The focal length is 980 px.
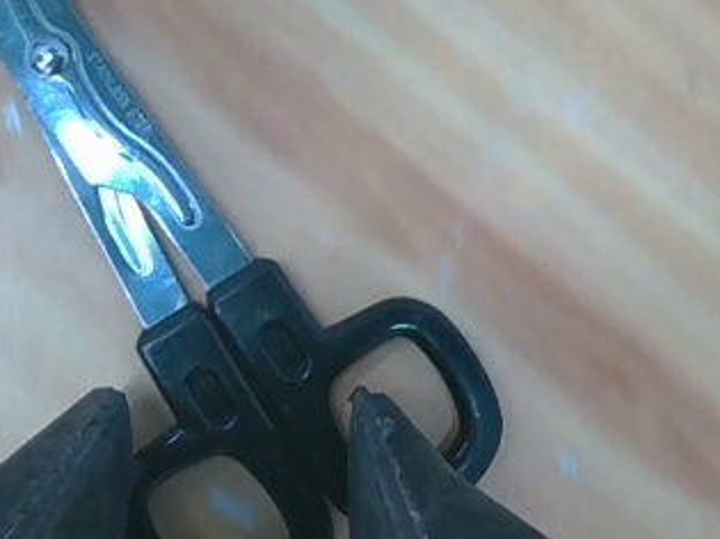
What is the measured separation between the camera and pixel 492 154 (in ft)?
0.524

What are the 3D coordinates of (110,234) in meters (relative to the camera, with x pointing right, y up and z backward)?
(-0.039, 0.005, -0.150)

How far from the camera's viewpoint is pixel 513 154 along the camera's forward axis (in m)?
0.160

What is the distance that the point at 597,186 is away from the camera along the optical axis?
16.1cm

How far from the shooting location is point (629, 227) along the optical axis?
162 millimetres

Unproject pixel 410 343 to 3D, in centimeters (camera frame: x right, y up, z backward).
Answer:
(0.8, -1.2, -15.7)

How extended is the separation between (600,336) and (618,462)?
2.0 centimetres

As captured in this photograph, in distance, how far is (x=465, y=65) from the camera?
160 millimetres

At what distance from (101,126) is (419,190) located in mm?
51

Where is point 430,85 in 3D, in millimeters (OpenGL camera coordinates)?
(11, 29, -159)

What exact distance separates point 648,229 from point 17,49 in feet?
0.341

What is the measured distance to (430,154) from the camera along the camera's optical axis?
158 millimetres

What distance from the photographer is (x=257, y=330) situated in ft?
0.493

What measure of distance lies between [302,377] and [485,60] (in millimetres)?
58

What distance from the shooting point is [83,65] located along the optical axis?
5.92 inches

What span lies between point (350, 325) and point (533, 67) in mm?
51

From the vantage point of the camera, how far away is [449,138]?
159 millimetres

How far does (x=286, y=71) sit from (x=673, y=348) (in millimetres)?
76
